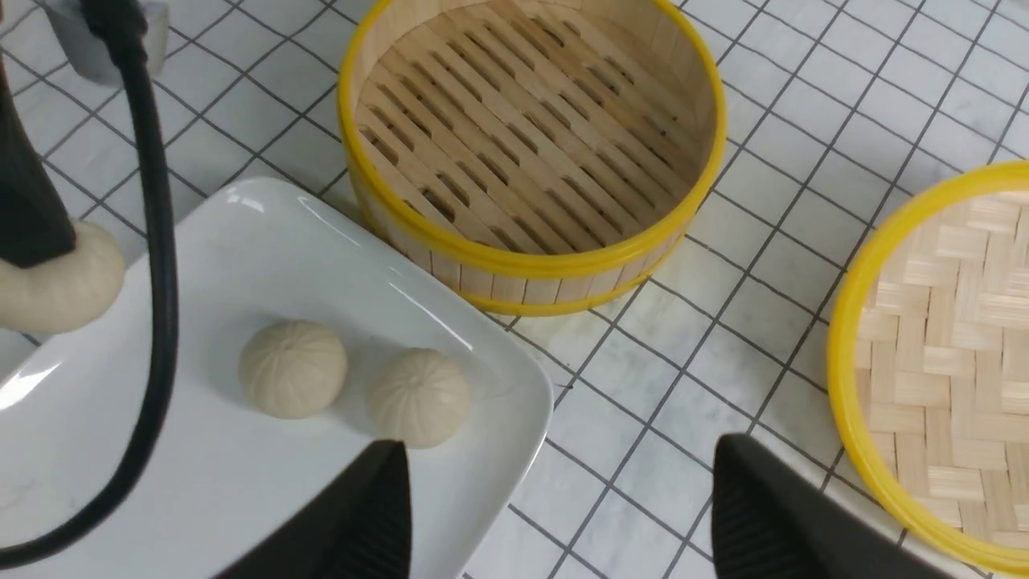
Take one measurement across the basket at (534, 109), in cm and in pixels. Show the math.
Real size ≈ 20.3 cm
Edge pixels: (347, 157), (720, 157)
Apparent size = 720 - 347 = 373 px
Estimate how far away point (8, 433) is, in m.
0.367
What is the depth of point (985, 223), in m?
0.403
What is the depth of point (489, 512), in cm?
36.5
